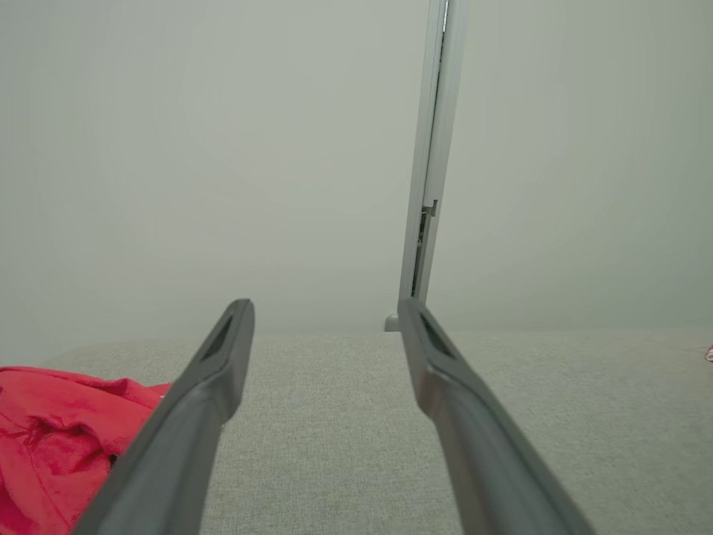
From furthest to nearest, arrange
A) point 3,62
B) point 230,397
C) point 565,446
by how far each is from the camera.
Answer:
point 3,62 > point 565,446 > point 230,397

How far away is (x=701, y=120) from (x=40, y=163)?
1.342 meters

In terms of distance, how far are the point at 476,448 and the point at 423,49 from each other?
0.757m

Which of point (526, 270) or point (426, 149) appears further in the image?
point (526, 270)

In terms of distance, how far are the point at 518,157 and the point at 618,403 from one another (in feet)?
1.810

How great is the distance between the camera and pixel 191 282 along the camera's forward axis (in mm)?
751

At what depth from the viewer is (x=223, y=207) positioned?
713mm

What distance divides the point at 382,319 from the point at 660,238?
2.240ft

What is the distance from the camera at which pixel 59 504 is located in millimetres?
182

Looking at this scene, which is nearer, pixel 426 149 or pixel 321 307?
pixel 426 149

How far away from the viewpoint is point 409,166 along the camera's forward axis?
2.444 feet

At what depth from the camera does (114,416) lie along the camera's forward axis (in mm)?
234

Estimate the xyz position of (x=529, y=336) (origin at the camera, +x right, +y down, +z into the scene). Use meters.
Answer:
(0.237, 0.097, 0.511)

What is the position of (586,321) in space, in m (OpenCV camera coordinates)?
(0.567, 0.134, 0.920)

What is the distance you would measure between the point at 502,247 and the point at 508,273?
68mm

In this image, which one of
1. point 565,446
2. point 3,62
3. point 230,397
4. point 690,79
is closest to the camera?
point 230,397

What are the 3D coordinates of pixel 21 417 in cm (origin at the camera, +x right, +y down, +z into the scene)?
(-21.6, 9.6, 20.8)

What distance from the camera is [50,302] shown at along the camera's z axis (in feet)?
2.349

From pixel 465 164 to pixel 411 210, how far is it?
139 millimetres

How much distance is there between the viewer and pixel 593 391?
0.376 m

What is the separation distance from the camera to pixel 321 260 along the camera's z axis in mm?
780

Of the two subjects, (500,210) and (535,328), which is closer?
(500,210)

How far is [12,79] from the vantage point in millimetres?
583
